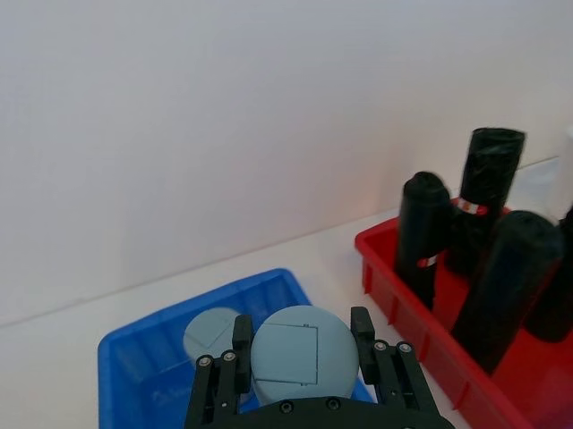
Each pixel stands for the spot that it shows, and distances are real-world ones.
Estimate the distance that separates point x=418, y=88 and point x=25, y=209. 44.8 cm
In the actual world, the bright blue plastic bin seen at x=134, y=358 is how far from the matt cap seen at x=303, y=349? 21.6 cm
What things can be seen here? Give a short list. Blue bin, red bin, pale round discs, black cylinders, black gripper, white surface and wall
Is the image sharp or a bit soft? A bit soft and blurry
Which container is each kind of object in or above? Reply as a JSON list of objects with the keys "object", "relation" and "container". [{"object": "black cylinders", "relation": "in", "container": "red bin"}, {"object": "pale round disc lying down", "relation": "in", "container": "blue bin"}, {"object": "pale round disc held by the gripper", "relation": "above", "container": "blue bin"}]
